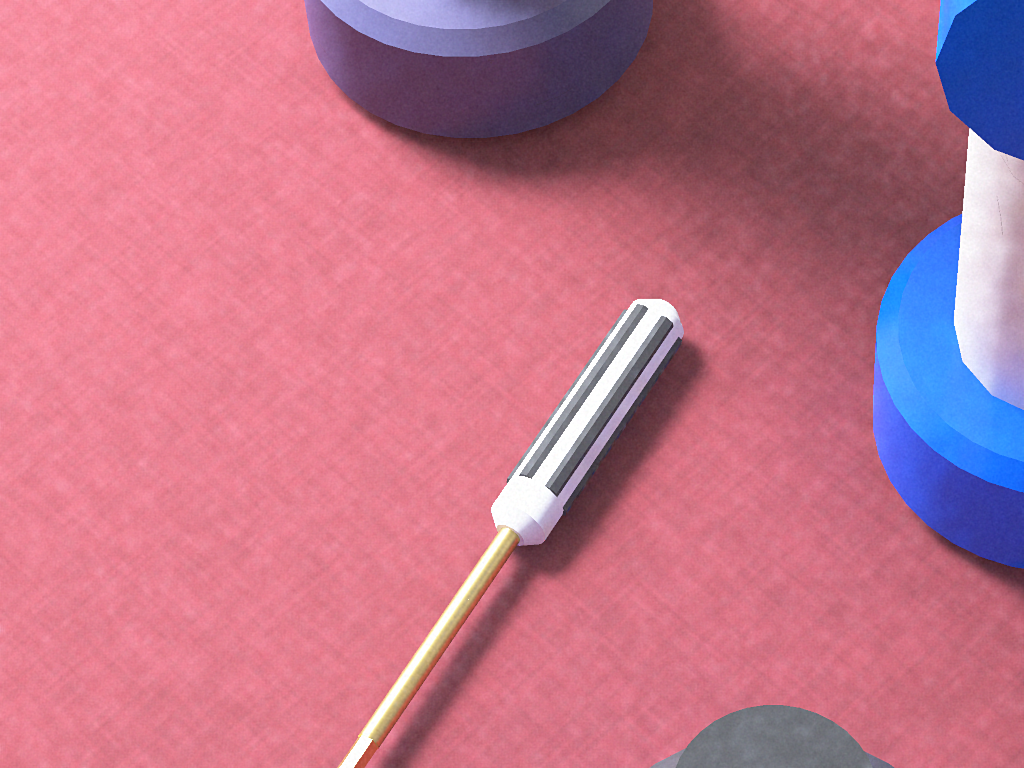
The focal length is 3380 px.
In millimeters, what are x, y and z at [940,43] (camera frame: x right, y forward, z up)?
(68, 538, 54)

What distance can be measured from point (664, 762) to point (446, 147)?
224mm

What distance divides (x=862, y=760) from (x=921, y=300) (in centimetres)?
17.9

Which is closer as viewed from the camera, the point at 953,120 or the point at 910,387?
the point at 910,387

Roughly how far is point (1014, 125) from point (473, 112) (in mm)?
186

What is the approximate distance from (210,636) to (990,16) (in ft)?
0.705

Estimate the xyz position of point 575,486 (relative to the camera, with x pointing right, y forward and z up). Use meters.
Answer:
(0.012, 0.663, -0.020)

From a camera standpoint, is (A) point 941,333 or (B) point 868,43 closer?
(A) point 941,333

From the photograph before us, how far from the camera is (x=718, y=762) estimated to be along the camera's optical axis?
48.9 cm

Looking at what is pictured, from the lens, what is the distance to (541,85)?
709 millimetres

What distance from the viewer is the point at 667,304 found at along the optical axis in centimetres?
68.3

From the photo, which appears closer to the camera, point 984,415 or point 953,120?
point 984,415

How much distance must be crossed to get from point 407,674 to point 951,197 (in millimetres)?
161

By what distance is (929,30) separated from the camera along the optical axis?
2.406ft

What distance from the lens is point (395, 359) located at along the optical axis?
2.273 ft

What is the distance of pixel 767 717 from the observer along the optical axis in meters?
0.493

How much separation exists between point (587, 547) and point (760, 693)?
47 mm

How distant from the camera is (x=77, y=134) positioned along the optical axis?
0.732 meters

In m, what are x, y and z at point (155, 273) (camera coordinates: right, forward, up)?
(-0.075, 0.709, 0.023)

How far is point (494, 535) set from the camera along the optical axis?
668 mm

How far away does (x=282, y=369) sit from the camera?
693mm
